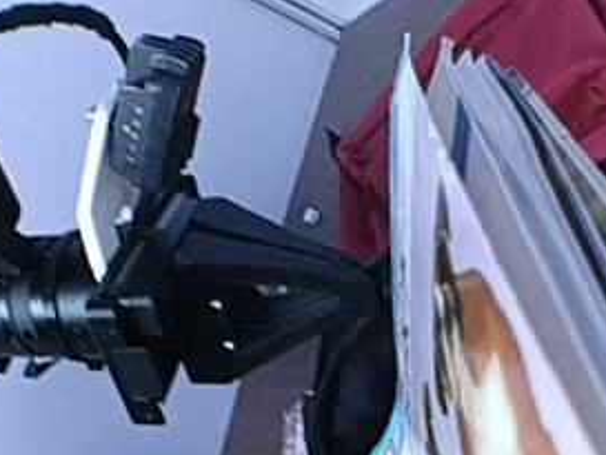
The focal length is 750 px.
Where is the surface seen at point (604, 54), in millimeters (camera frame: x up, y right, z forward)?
(110, 183, 431)

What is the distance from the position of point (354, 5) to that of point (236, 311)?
0.768m

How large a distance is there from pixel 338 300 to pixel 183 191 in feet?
0.302

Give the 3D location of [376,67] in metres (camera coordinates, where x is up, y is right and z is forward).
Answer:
(0.180, 0.080, 0.836)

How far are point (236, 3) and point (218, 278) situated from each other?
0.795 m

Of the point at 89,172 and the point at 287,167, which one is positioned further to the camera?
the point at 287,167

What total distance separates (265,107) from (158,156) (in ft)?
2.436

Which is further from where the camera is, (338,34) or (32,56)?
(338,34)

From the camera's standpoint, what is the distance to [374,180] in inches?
23.62

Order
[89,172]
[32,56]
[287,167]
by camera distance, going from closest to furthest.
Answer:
[89,172]
[32,56]
[287,167]

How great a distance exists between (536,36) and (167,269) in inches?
13.30

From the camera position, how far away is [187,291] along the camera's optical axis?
29.0 cm

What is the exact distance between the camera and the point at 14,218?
12.34 inches

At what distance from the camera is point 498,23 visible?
53.9 cm

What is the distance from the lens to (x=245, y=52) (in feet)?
3.290

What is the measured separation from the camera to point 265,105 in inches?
39.35

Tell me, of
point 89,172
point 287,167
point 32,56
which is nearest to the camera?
point 89,172

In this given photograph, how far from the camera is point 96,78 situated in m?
0.902

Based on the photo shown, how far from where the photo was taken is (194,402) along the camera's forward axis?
0.863 meters

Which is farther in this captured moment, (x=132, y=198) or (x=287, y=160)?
(x=287, y=160)

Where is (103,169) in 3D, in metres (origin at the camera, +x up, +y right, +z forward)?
(0.022, -0.075, 0.277)

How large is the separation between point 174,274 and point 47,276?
6.3cm

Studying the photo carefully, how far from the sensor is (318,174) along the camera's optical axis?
863 millimetres
